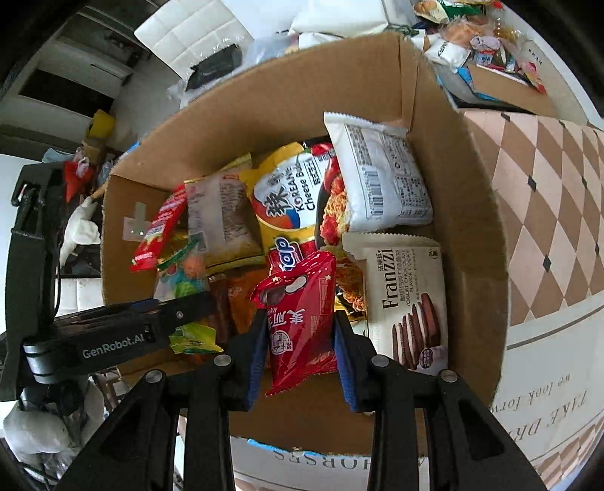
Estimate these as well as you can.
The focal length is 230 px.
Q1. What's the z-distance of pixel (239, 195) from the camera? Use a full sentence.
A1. The distance from the camera to pixel (239, 195) comes out to 8.4 in.

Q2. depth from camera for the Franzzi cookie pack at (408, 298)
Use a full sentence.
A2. The camera sees the Franzzi cookie pack at (408, 298) at a depth of 5.0 in.

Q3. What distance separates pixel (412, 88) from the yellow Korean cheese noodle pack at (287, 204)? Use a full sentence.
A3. Between pixel (412, 88) and the yellow Korean cheese noodle pack at (287, 204), the distance is 5.1 in.

